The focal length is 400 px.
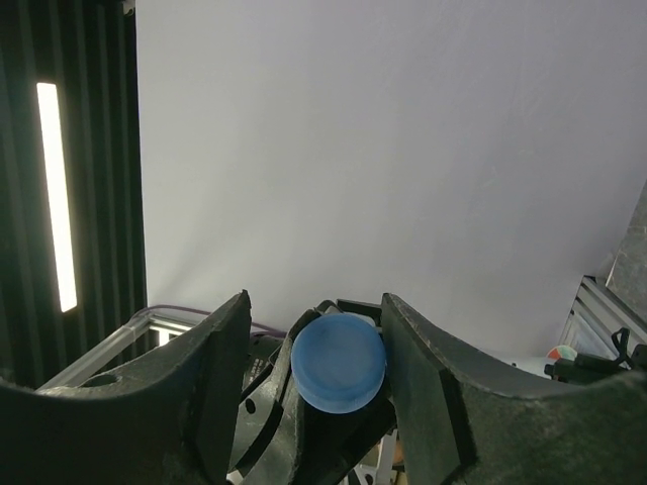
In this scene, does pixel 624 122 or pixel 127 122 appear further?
pixel 127 122

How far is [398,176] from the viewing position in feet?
2.47

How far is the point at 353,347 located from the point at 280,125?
696 millimetres

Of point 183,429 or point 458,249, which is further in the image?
point 458,249

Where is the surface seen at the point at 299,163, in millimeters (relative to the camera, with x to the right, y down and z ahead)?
(-43, -159, 783)

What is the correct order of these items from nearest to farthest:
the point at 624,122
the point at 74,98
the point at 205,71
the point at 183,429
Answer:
the point at 183,429, the point at 624,122, the point at 205,71, the point at 74,98

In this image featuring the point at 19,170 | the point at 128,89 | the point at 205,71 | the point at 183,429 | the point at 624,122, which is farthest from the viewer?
the point at 128,89

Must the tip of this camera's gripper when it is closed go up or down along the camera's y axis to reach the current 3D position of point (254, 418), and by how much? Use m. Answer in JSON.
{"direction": "down", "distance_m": 0.068}

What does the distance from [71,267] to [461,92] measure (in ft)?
6.45

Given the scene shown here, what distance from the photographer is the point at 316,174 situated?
30.85 inches

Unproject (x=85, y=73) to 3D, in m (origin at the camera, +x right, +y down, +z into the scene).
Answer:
(-1.137, -0.819, 1.880)

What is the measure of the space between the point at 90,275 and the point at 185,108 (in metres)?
1.65

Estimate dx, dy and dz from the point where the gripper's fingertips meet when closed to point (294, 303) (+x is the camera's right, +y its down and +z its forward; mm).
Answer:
(-59, 114, 736)

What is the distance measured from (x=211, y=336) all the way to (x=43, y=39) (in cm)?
211.3

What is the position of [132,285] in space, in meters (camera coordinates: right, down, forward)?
(-1.161, 0.260, 2.417)

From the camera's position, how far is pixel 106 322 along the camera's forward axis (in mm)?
2230

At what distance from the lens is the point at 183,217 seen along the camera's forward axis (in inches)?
34.45

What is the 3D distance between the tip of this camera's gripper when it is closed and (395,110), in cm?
64.0

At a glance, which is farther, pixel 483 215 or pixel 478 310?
pixel 478 310

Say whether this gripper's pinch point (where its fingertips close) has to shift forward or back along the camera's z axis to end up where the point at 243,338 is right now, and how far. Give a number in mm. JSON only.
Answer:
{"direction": "back", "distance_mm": 19}

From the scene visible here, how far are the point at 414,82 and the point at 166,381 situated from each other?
72.5 cm

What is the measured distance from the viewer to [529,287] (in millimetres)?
765

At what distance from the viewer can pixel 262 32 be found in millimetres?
722

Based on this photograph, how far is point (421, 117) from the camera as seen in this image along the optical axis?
71.2 cm

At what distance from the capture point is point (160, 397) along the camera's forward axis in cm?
6.4

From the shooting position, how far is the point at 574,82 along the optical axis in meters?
0.65

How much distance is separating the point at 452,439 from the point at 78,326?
236.6cm
